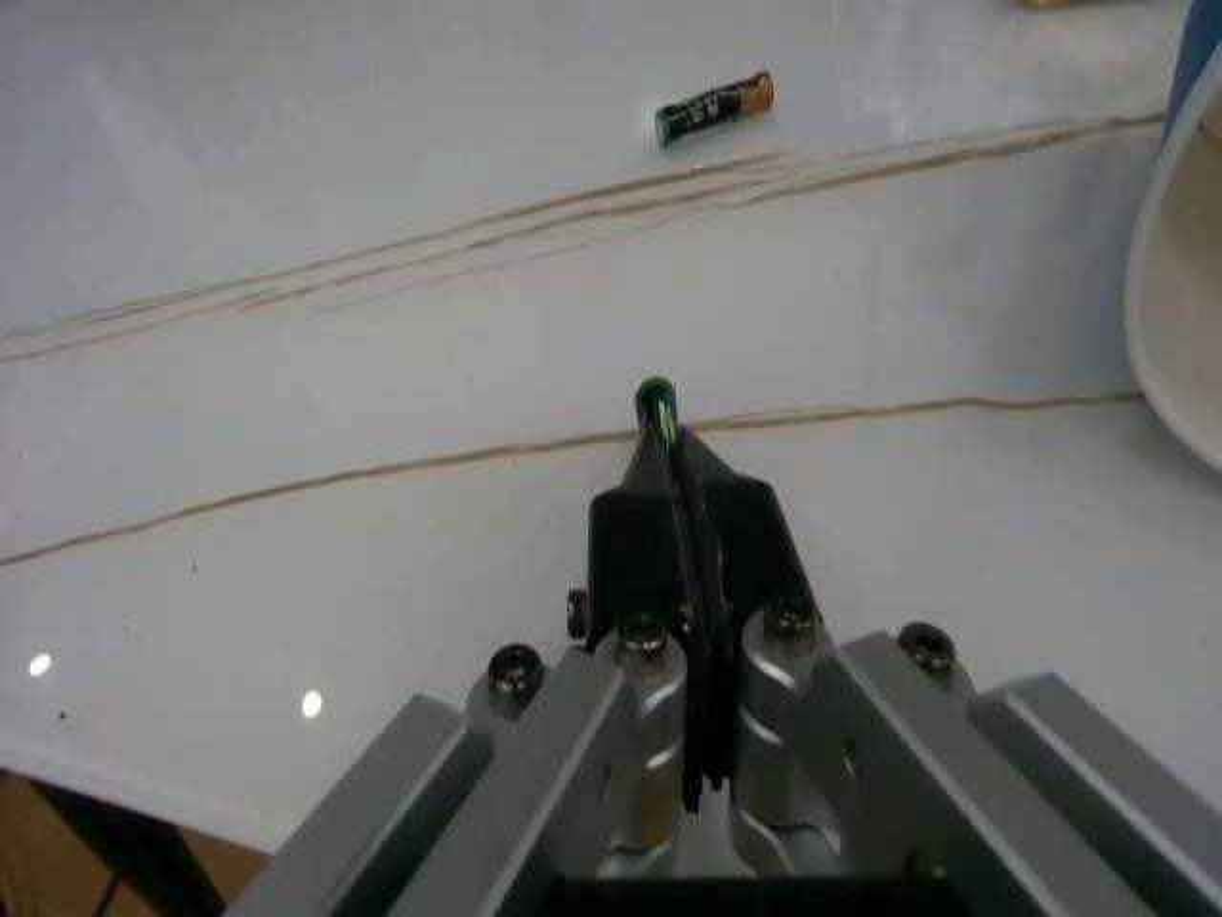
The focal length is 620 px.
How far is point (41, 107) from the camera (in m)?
0.314
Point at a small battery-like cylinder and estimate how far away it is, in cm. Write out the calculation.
Pixel: (713, 107)
Opposite edges: (655, 128), (775, 88)
Size in the image = √((775 - 655)² + (128 - 88)²) = 126 px
Physical size ≈ 4.5 cm
Depth = focal length × physical size / size in the image = 620 × 4.5 / 126 = 22.1 cm
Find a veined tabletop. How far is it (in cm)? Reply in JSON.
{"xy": [287, 497], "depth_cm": 15.9}
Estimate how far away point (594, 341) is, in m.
0.175
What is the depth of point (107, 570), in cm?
15.4
